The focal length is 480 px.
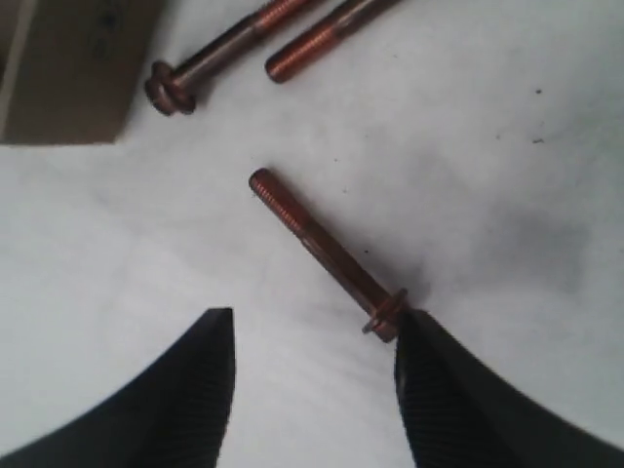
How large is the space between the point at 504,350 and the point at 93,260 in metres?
0.174

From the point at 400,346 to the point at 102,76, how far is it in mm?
137

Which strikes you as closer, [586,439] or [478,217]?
[586,439]

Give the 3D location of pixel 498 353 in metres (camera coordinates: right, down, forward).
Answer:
(0.063, 0.048, 0.165)

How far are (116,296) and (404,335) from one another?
154mm

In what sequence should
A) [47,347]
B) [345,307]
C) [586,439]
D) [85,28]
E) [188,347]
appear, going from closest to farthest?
[586,439] → [188,347] → [85,28] → [345,307] → [47,347]

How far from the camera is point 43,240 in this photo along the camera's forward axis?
0.226 metres

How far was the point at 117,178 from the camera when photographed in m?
0.206

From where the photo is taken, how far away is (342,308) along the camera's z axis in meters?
0.181

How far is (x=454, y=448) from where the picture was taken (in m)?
0.078

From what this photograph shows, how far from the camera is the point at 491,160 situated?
0.155 m

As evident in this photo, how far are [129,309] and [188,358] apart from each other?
141mm

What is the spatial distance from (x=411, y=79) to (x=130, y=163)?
4.70 inches

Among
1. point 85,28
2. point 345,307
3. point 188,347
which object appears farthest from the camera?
point 345,307

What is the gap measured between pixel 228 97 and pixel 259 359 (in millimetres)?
105

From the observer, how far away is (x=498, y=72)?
150 millimetres

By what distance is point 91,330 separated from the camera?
22.6 cm

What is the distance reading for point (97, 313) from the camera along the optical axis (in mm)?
223

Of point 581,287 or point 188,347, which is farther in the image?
point 581,287

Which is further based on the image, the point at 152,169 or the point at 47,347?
the point at 47,347

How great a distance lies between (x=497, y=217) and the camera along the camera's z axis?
158 mm

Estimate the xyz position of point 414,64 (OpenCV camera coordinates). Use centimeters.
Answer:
(3.3, -4.9, 15.8)

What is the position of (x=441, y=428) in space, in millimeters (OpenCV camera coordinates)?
(23, 38, 85)
